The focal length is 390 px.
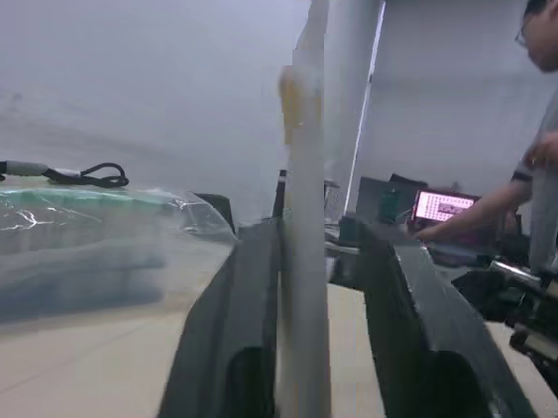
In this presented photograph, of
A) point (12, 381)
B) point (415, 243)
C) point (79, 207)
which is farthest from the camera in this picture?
point (79, 207)

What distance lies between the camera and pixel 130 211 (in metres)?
0.421

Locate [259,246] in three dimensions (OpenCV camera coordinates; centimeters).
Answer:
(-0.4, 0.8, 8.5)

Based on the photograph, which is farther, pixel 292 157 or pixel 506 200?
pixel 506 200

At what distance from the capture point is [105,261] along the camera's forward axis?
41.1cm

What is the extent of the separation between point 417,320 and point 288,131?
55 millimetres

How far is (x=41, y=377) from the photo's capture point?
28.9 centimetres

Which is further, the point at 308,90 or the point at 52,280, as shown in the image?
the point at 52,280

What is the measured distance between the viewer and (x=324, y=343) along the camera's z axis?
3.52 inches

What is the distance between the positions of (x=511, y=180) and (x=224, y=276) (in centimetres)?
113.0

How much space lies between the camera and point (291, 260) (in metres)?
0.092

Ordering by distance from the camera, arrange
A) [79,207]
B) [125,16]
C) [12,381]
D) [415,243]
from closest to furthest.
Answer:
[415,243], [12,381], [79,207], [125,16]

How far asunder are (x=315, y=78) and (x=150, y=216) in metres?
0.374

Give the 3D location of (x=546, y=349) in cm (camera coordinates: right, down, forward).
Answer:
(16.2, 8.5, 22.8)

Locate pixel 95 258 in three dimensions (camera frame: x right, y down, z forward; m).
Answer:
(-0.187, 0.050, 0.403)

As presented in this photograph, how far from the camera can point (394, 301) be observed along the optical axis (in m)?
0.070

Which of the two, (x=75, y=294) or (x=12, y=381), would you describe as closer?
(x=12, y=381)

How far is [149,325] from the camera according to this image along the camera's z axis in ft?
1.321

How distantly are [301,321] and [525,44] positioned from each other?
1153 millimetres

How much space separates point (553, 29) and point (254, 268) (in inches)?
45.41

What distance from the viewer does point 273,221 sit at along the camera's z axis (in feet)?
0.318

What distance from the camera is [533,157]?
2.930 ft
